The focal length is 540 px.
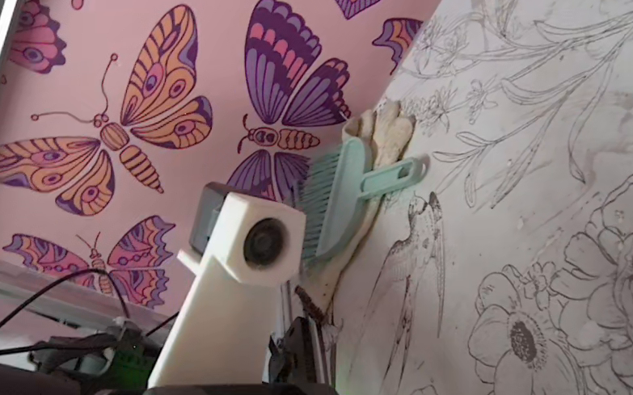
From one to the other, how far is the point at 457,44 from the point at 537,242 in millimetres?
217

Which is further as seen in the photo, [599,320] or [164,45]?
[164,45]

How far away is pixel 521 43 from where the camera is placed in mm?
385

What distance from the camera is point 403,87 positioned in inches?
21.18

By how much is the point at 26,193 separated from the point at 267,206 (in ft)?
1.927

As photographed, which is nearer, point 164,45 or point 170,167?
point 164,45

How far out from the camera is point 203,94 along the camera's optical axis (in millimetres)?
649

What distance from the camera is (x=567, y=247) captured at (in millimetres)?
294

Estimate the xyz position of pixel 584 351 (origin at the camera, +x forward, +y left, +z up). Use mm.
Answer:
(265, -129, -68)

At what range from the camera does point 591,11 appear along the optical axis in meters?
0.332

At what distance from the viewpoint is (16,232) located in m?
0.732

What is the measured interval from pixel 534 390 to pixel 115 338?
247 millimetres

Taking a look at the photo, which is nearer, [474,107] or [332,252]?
[474,107]

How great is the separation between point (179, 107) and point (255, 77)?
9.9 centimetres

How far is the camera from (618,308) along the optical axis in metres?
0.256

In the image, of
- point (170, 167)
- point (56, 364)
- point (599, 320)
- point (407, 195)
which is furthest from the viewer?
point (170, 167)

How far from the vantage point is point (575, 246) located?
28.9cm

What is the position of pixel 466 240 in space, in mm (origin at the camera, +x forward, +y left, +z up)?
(372, -102, -25)

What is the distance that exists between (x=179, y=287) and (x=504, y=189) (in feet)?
1.857

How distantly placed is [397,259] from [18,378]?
27.6cm

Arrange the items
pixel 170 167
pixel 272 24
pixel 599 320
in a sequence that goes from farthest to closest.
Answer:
pixel 170 167 → pixel 272 24 → pixel 599 320

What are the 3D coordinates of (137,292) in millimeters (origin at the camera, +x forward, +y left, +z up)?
(804, 256, -124)

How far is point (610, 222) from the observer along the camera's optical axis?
0.899 ft
